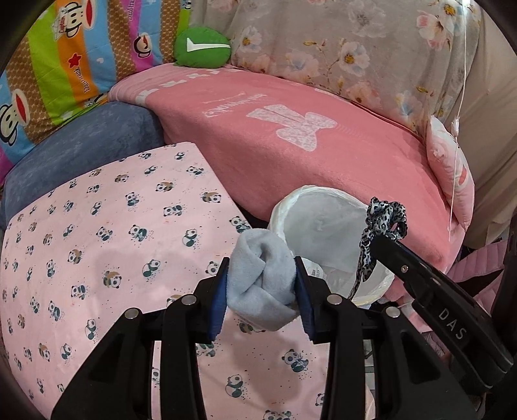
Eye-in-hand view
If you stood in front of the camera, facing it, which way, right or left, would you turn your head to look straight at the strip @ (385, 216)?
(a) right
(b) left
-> b
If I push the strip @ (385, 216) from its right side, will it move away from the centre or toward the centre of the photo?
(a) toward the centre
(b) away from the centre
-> a
